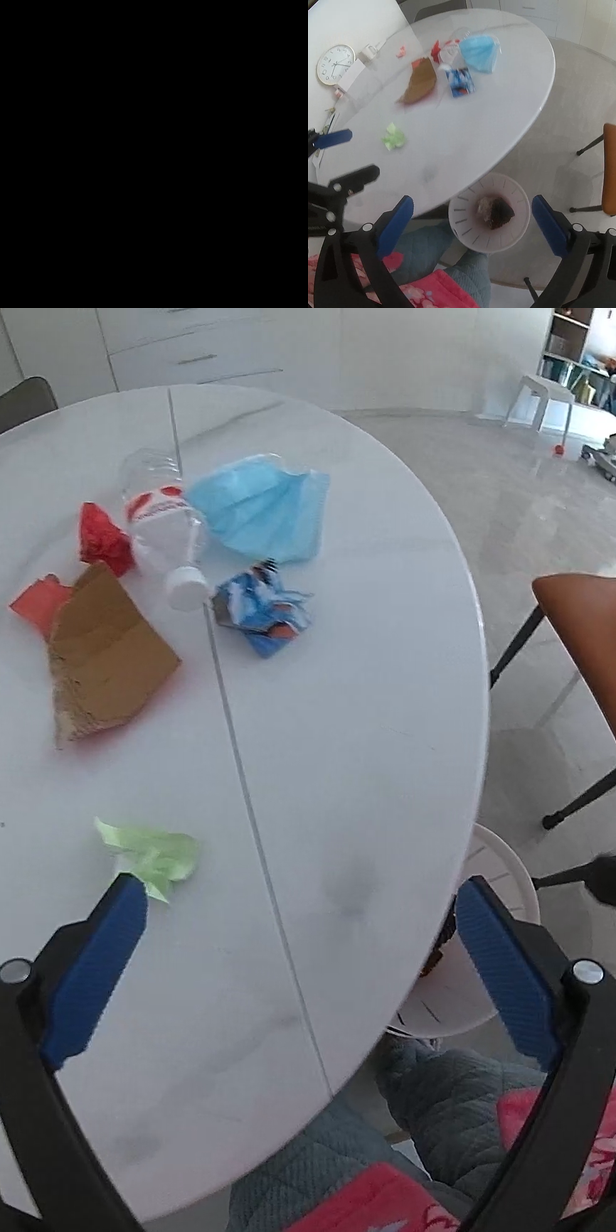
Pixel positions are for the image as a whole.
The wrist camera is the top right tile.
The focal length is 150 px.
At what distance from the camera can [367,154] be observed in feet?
1.04

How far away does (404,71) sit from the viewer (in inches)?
15.94

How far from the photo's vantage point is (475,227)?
20.44 inches

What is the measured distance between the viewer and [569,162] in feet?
2.70

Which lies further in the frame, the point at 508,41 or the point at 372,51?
the point at 372,51

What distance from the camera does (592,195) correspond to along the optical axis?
0.69m

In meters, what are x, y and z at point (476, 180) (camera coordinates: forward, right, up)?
(0.228, 0.023, -0.043)

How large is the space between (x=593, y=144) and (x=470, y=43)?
34.24 inches

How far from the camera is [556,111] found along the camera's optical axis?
960mm

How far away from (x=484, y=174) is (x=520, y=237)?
0.27m

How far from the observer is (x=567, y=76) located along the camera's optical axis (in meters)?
1.03

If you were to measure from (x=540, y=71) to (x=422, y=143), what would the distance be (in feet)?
1.01

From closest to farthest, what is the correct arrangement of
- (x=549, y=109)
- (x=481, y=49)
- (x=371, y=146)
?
(x=481, y=49) → (x=371, y=146) → (x=549, y=109)

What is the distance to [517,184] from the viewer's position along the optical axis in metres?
0.41

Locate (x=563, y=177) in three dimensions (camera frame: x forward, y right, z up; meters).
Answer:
(0.805, 0.689, -0.162)

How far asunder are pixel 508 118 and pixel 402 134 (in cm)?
21.8

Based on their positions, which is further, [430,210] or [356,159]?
[356,159]
